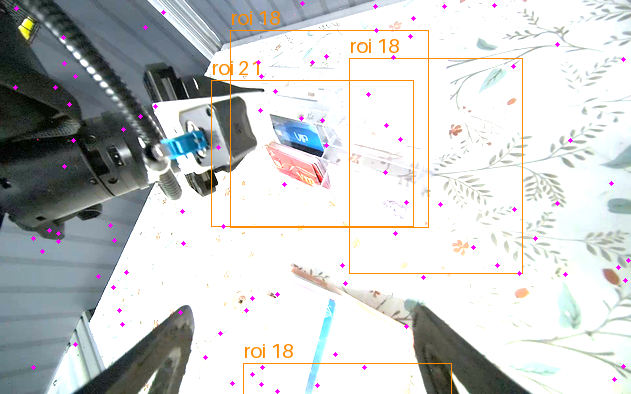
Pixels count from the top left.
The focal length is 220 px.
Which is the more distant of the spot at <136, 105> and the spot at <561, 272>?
The spot at <561, 272> is deeper.

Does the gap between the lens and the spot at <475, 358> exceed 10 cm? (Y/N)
N

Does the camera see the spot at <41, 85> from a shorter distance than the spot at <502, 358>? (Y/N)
Y

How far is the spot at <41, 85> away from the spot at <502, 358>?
Best guess: 35.3 cm.

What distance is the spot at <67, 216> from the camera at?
16.9 cm or so.

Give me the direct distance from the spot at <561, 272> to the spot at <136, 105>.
The distance is about 28.9 cm.

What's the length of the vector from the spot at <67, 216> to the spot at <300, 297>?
20.9 cm

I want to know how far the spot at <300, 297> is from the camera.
I'd estimate 23.7 cm.

